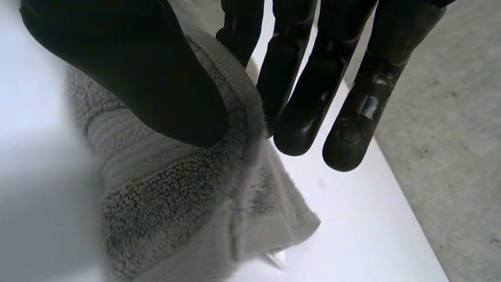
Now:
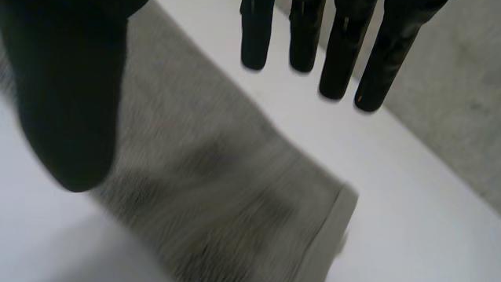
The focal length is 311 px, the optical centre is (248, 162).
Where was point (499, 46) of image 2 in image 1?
out of view
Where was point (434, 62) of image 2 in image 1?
[471, 186]
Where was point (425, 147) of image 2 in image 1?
[435, 257]
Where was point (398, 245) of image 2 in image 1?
out of view
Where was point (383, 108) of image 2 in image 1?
[409, 208]
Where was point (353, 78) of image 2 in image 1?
[391, 170]
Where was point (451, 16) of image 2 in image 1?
[500, 153]
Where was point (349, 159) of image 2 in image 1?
[377, 262]
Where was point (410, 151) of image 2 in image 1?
[423, 261]
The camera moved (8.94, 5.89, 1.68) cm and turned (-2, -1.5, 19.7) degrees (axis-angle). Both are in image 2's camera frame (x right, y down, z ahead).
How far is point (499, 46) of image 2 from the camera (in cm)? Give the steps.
In image 1: out of view, so can't triangulate
Estimated depth ~ 49.6 cm
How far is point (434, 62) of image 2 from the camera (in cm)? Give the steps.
In image 1: (471, 186)
Lens distortion: small
Without the rotation = (471, 186) rotated by (2, 1.5, -19.7) degrees = (477, 96)
Disparity in x = 477 - 434 = 43 px
Pixels from centre = 477 - 248 = 229 px
Depth = (focal length * move right - pixels from centre * move ahead) / disparity = (311 * 8.94 - 229 * 1.68) / 43 = (2780.34 - 384.72) / 43 = 2395.62 / 43 = 55.7 cm
